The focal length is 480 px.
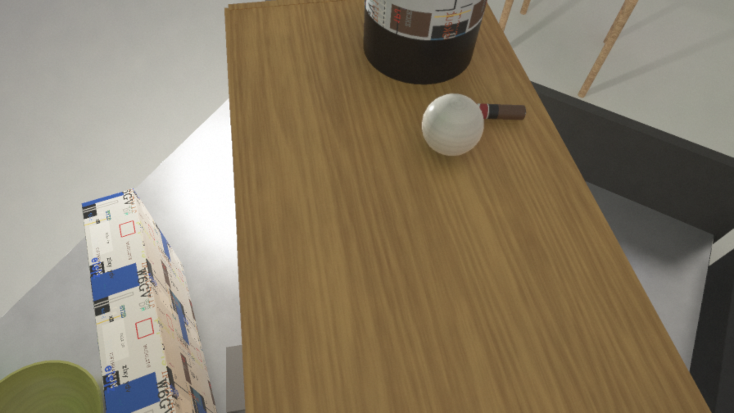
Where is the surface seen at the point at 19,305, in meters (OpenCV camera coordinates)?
(-0.503, 0.143, 0.691)

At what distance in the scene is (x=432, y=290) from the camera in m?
0.269

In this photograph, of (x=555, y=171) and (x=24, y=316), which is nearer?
(x=555, y=171)

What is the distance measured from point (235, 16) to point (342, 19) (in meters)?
0.088

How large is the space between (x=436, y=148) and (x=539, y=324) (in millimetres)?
122

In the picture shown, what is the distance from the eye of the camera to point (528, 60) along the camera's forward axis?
197.3cm

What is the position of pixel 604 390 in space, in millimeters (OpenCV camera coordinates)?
(120, 93, 242)

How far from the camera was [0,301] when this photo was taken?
4.378 feet

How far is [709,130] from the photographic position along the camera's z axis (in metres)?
1.786

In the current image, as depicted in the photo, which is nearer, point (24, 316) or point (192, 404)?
point (192, 404)

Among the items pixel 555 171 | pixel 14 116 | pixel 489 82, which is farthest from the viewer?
pixel 14 116

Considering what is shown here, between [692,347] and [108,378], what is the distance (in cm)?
75.3

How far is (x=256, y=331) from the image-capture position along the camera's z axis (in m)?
0.252

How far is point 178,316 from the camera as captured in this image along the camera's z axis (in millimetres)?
582

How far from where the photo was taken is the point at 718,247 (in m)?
1.509

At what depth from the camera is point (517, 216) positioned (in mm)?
298

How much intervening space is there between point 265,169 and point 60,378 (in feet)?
1.692

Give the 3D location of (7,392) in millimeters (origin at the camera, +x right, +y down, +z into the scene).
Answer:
(-451, 234, 600)

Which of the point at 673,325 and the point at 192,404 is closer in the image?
the point at 192,404

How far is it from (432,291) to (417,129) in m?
0.122

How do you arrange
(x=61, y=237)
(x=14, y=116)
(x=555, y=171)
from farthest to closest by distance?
1. (x=14, y=116)
2. (x=61, y=237)
3. (x=555, y=171)

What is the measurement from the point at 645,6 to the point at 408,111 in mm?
2403

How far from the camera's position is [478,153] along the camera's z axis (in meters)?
0.325
